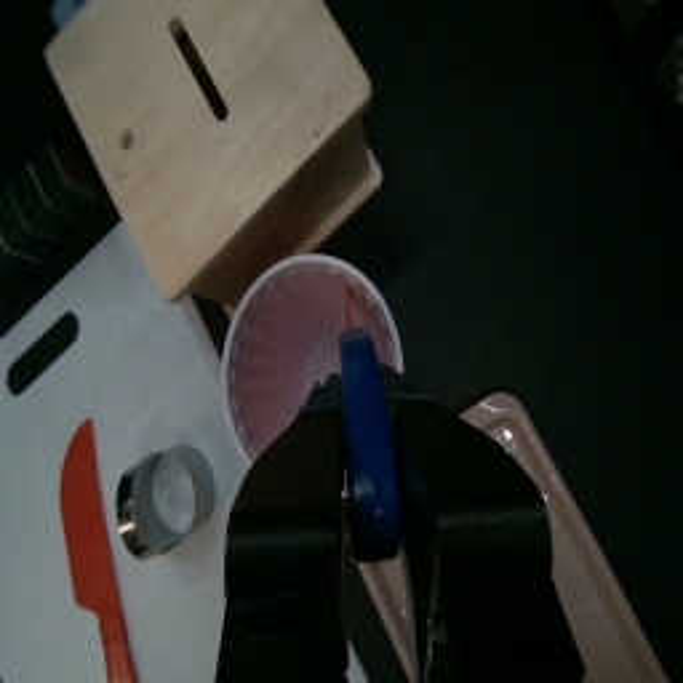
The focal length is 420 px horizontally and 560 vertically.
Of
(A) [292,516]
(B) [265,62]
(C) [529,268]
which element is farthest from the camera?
(C) [529,268]

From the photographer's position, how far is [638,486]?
0.915 ft

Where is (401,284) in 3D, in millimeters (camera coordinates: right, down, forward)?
(45, -33, 314)

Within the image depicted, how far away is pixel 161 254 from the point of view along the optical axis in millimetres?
220

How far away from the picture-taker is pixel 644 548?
0.275m

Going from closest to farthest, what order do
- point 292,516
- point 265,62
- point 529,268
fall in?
point 292,516 → point 265,62 → point 529,268

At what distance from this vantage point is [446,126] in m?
0.317

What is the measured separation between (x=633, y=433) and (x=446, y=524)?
277 millimetres

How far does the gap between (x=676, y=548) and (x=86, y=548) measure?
1.420 feet

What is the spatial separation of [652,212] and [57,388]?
0.474 m

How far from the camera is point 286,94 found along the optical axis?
0.214 m

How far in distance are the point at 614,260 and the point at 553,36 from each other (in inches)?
5.29

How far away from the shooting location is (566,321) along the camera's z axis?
0.962ft

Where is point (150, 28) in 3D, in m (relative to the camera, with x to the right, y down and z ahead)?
(-0.105, -0.130, 0.228)

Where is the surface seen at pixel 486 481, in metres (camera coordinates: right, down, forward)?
(0.027, 0.019, 0.078)

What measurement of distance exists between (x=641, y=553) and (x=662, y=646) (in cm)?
4.4

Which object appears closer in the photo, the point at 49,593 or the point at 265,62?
the point at 265,62

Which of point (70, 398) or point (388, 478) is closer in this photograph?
point (388, 478)

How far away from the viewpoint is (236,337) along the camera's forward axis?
22.1 cm

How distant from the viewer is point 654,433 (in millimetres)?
279

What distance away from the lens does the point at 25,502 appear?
0.351 m

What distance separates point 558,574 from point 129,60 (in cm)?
36.0

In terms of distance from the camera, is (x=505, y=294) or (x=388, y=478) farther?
(x=505, y=294)
